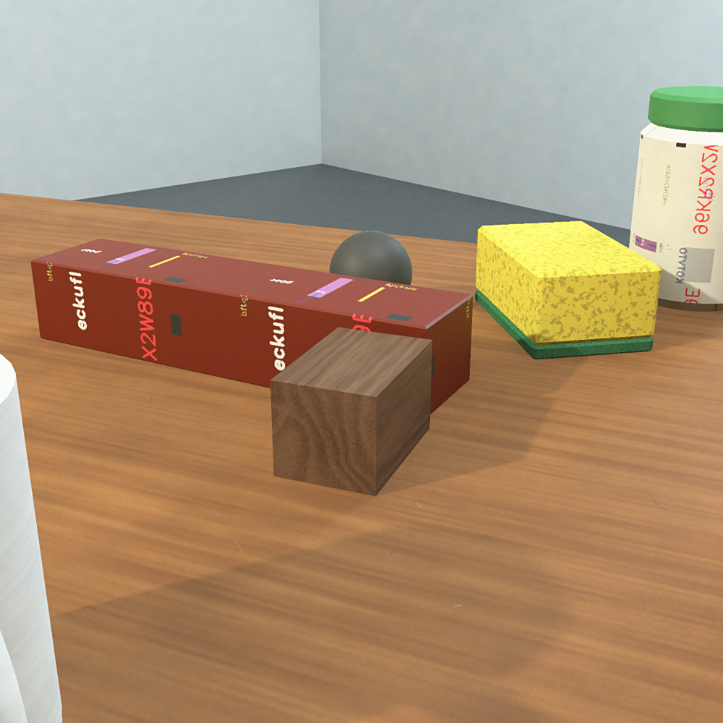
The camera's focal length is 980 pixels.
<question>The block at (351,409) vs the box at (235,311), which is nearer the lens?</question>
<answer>Going with the block.</answer>
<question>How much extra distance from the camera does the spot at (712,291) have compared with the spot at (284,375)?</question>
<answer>Looks like 15.6 centimetres.</answer>
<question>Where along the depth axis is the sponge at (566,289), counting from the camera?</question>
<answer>40.7 centimetres, roughly.</answer>
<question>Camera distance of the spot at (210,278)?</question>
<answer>Approximately 40.1 centimetres.</answer>
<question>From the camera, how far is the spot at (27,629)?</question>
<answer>The spot at (27,629) sits about 19.1 centimetres away.</answer>
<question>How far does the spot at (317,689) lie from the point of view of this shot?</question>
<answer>The depth is 22.4 centimetres.</answer>
